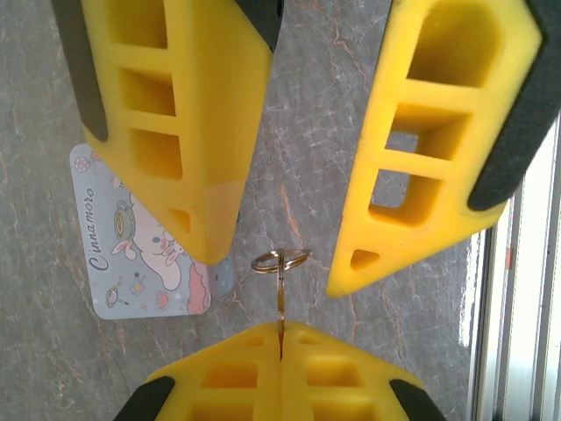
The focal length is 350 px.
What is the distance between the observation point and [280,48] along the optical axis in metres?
0.354

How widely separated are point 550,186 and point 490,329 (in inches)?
5.51

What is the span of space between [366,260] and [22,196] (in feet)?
1.708

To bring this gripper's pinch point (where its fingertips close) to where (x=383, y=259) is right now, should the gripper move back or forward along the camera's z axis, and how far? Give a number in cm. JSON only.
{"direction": "back", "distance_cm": 2.7}

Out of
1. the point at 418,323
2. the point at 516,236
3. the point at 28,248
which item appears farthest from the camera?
the point at 28,248

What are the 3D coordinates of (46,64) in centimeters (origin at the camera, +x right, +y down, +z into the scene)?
(-28.7, -18.4, 42.7)

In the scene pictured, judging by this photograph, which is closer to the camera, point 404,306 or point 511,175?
point 511,175

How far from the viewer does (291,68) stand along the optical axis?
0.352m

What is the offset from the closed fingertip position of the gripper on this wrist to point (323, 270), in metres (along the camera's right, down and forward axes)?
(0.048, 0.027, 0.263)

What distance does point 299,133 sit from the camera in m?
0.354

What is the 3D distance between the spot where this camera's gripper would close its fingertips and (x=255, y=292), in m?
0.290

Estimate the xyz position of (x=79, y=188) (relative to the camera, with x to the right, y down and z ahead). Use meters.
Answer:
(-0.193, -0.023, 0.335)

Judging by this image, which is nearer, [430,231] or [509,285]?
[430,231]

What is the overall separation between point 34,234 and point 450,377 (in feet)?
1.700

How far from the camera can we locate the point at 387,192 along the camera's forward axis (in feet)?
1.105

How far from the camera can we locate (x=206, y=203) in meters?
0.074

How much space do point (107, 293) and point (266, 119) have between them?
0.236m

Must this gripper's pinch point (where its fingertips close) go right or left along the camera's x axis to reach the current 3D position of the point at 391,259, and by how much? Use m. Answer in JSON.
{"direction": "right", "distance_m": 0.021}

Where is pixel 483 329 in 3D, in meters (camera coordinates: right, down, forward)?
(0.197, 0.112, 0.324)

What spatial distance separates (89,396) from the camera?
444 millimetres

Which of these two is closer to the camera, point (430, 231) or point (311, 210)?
point (430, 231)

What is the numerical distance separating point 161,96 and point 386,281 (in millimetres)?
318

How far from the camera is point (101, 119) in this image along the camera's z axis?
66mm

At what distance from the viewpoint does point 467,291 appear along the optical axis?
12.75 inches

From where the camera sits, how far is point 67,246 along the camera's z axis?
437mm

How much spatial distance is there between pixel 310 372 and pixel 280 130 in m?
0.311

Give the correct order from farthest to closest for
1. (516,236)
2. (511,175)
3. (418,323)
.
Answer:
(418,323), (516,236), (511,175)
